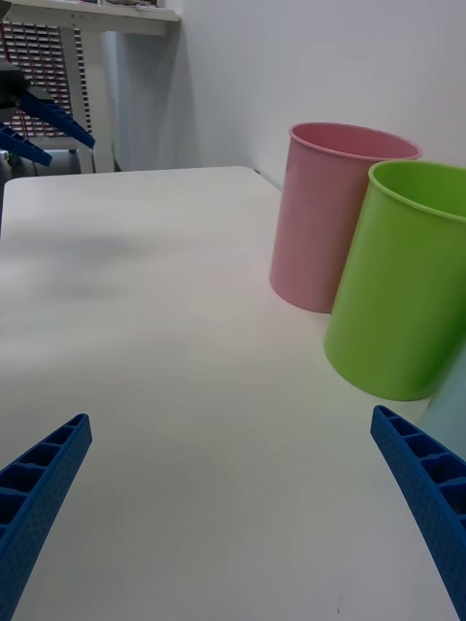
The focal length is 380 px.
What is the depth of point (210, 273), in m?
0.61
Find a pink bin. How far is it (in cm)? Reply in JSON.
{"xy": [325, 179], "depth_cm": 44.1}
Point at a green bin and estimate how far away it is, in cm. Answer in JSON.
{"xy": [400, 305], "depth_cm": 36.1}
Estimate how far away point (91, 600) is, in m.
0.26
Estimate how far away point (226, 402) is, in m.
0.41
